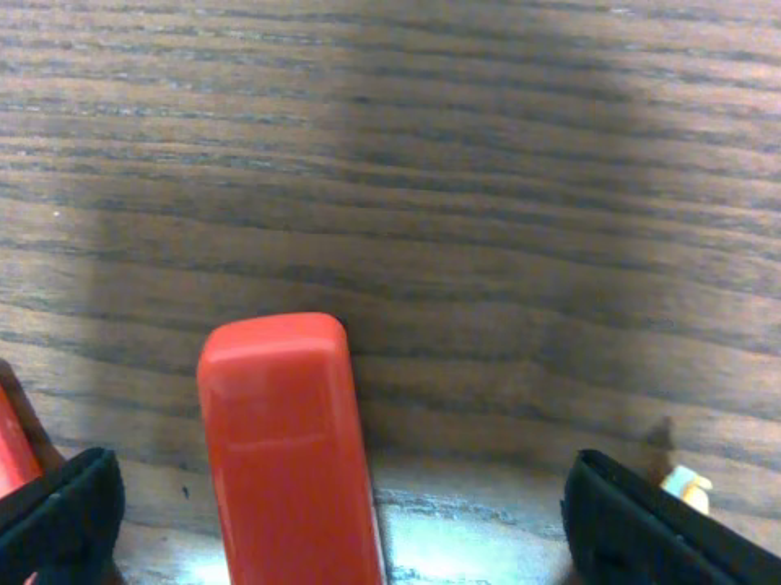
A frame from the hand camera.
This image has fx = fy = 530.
(1) how much to nudge the hand left or right for the red utility knife at (275, 374)
[cm]
Solution: 0.7 centimetres left
(2) How much up-down offset separates the red utility knife at (275, 374) from the TCP's approach line in the tool frame? [cm]
Solution: 3.5 centimetres up
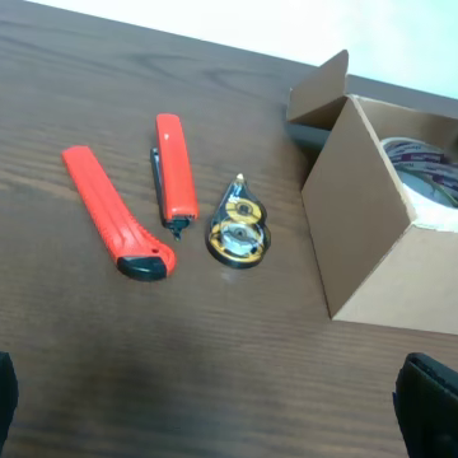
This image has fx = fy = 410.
(3) how much to nudge the hand left or right for the red utility knife at (144, 258)
[cm]
Solution: 3.7 centimetres left
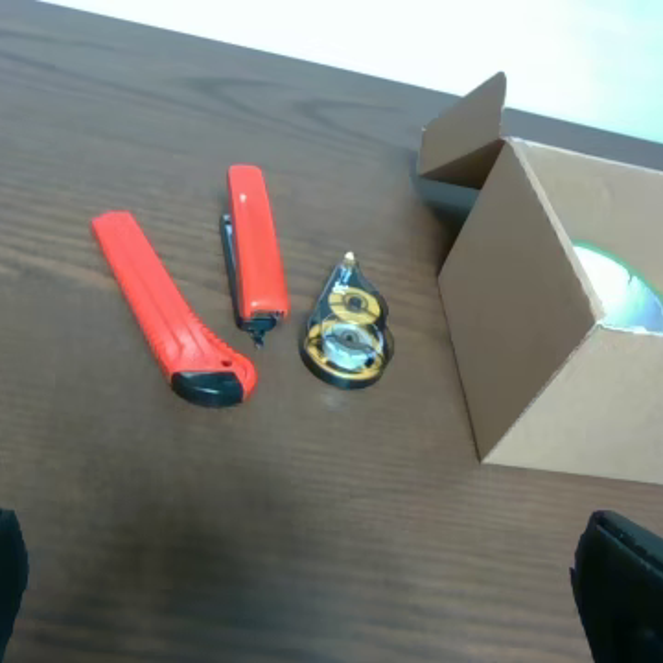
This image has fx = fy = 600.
(4) how much to nudge the hand left or right for the red utility knife at (210, 376)
[cm]
Solution: 3.7 centimetres left
